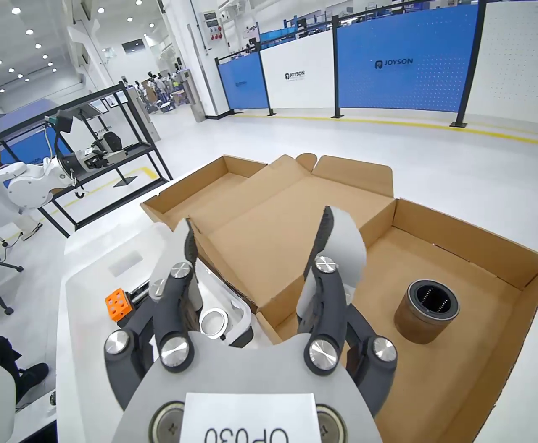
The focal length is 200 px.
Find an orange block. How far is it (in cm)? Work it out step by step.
Location: (115, 305)
Opposite edges: (108, 310), (128, 299)
Apparent size = sqrt((128 - 108)^2 + (310 - 299)^2) = 23 px
Real size: about 3.6 cm
Depth = focal length * real size / apparent size = 200 * 3.6 / 23 = 31.3 cm
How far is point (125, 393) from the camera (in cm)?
5.8
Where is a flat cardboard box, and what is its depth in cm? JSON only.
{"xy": [462, 251], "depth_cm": 29.9}
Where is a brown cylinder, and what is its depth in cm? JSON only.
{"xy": [427, 311], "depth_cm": 20.4}
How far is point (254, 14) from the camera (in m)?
3.919
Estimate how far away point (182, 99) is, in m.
4.742
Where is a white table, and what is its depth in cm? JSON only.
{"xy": [84, 249], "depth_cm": 59.0}
